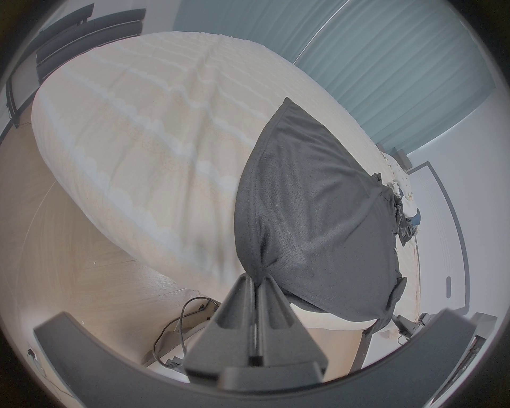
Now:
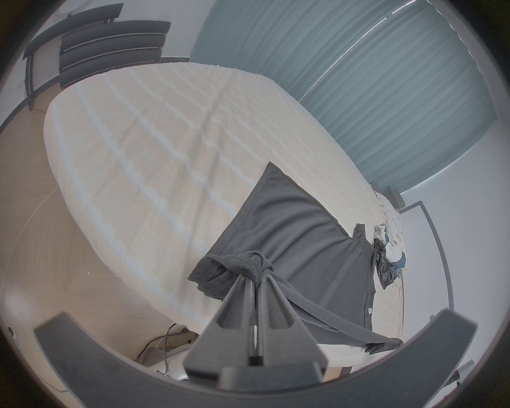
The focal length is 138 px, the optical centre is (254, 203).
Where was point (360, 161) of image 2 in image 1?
[363, 123]
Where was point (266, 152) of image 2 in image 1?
[270, 94]
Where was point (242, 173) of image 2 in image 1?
[246, 106]
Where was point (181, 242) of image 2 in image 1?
[180, 165]
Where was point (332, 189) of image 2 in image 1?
[343, 138]
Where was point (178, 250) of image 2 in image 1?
[177, 175]
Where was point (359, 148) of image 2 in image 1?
[360, 108]
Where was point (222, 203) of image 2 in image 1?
[229, 128]
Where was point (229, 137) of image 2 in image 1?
[227, 78]
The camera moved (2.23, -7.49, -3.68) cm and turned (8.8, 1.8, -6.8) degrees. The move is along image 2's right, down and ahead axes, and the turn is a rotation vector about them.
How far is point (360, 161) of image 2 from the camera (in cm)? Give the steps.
In image 1: (363, 123)
Lens distortion: too large to triangulate
Estimated depth ≈ 134.2 cm
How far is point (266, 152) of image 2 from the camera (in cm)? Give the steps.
In image 1: (270, 94)
Lens distortion: too large to triangulate
Estimated depth ≈ 34.2 cm
